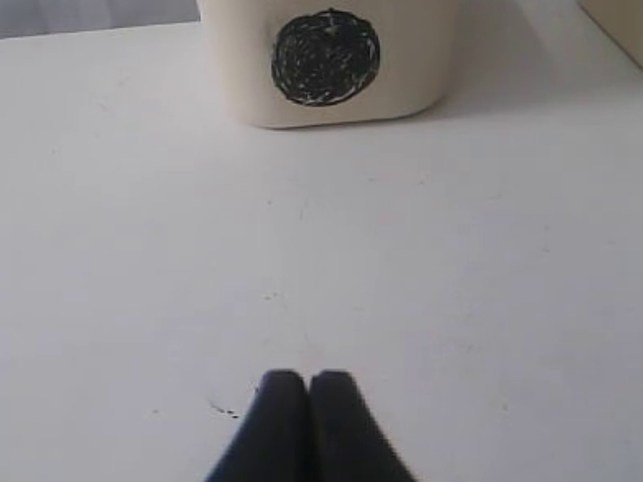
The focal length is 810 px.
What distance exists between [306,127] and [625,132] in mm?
197

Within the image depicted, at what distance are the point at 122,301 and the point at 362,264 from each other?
12.1 centimetres

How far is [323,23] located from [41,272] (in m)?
0.21

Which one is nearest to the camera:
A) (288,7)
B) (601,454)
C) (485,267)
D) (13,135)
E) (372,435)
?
(372,435)

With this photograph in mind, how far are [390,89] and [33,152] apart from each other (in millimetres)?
239

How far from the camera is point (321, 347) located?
1.184ft

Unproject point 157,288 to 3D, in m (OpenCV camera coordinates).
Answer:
(-0.083, 0.024, 0.404)

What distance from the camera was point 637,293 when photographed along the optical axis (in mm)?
378

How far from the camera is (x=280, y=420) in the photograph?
0.326 ft

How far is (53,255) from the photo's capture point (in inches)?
17.14

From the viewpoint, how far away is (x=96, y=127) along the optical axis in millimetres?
557

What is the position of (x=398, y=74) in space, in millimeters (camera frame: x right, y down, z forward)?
(48, -103, 499)

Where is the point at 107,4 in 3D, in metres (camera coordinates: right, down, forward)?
(-0.204, -0.226, 0.760)

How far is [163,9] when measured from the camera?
764mm

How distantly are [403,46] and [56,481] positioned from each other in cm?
31.1

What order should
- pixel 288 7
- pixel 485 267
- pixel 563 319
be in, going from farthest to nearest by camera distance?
pixel 288 7 > pixel 485 267 > pixel 563 319

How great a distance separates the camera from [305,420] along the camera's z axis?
0.327 ft

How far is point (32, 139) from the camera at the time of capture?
54.8 centimetres

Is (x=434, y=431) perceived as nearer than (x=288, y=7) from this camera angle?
Yes

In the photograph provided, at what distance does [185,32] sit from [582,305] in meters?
0.44

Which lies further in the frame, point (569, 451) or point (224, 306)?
point (224, 306)

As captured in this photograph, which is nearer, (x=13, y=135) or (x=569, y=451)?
(x=569, y=451)

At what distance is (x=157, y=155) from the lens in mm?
517
